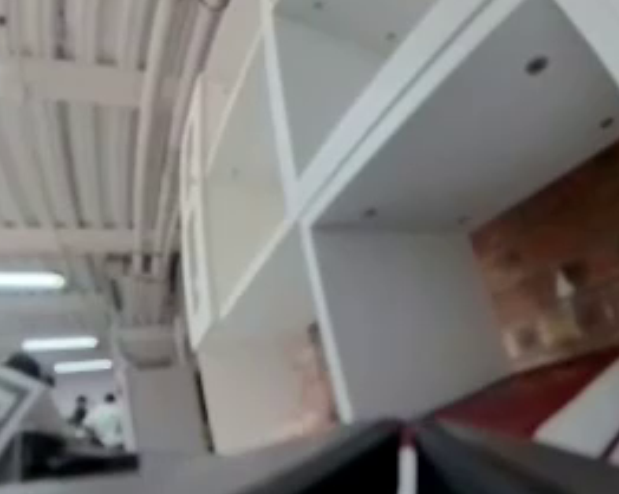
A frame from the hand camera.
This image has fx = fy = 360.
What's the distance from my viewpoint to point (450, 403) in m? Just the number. 0.283
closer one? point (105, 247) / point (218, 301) point (218, 301)
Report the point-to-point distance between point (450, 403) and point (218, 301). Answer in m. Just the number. 0.478
